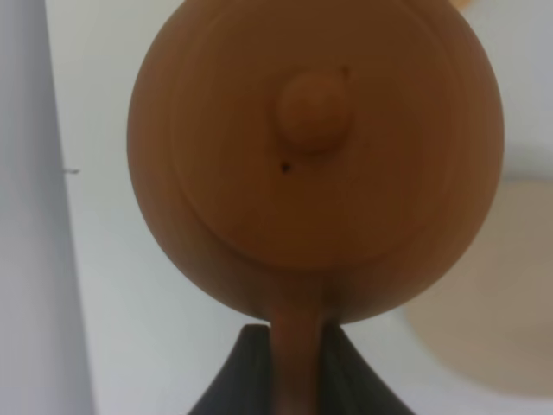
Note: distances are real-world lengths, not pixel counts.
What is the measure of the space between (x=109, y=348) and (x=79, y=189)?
9.5cm

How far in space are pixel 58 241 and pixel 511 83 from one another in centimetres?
25.2

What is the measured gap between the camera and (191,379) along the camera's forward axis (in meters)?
0.295

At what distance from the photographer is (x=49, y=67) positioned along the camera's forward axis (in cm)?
28.2

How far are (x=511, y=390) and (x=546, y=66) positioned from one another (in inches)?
5.87

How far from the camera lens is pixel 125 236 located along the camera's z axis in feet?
0.946

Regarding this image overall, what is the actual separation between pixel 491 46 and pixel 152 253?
0.194 meters

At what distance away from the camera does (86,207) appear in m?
0.290

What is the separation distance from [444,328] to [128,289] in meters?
0.169

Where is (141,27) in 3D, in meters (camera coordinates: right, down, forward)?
(-0.063, -0.085, 0.250)

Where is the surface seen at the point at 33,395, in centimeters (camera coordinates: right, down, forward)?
(-14.0, 11.0, 30.7)

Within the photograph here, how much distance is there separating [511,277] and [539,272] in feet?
0.037

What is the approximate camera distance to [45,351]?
0.309 metres

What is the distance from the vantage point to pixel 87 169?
28.4 centimetres

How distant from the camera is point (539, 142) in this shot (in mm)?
229

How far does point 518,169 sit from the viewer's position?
0.234 m

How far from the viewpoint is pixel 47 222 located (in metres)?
0.303

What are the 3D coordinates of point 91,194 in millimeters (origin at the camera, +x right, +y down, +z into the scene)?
(-100, -6, 288)
